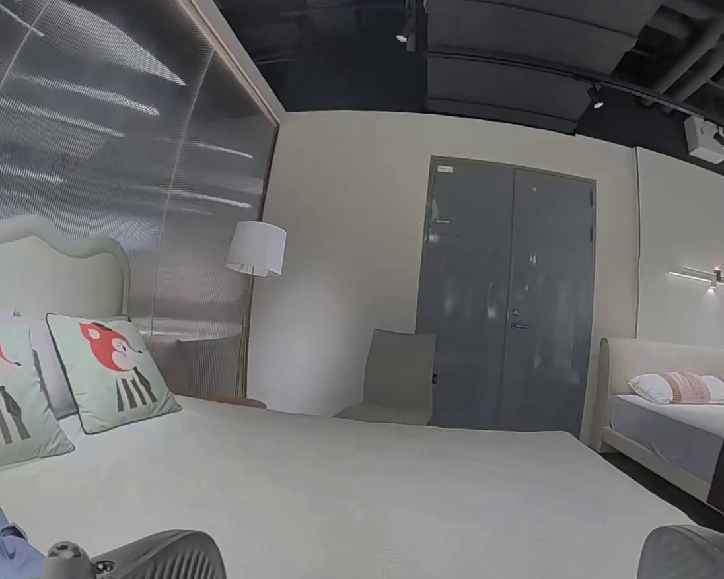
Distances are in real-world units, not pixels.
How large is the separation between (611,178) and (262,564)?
362.9cm

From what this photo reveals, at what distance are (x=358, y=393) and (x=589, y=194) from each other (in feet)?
8.535

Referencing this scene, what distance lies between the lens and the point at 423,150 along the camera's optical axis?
3068 millimetres

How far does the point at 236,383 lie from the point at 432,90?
2802mm

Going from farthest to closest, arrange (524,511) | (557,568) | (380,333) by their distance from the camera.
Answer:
1. (380,333)
2. (524,511)
3. (557,568)

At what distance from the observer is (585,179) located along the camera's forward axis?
111.54 inches

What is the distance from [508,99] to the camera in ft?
8.902

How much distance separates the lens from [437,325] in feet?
9.417

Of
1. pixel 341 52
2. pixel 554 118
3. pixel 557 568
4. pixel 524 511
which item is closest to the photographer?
pixel 557 568

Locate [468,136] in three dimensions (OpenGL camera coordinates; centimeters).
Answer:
(86.2, 135.5, -302.9)

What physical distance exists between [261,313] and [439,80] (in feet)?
7.634

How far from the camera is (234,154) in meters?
2.678

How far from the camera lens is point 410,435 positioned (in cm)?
115.7

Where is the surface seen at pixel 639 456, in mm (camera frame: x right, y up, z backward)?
(1761, -1041, -1774)

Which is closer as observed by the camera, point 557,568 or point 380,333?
point 557,568

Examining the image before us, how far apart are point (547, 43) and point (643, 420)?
8.507 ft

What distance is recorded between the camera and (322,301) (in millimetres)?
3000

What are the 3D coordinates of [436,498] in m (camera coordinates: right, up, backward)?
(0.138, -0.420, -0.665)

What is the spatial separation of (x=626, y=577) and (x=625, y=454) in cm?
225.7

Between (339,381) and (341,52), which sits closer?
(339,381)

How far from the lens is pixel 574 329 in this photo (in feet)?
8.856

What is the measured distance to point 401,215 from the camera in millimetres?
3019

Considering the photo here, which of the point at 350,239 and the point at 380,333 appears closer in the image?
the point at 380,333
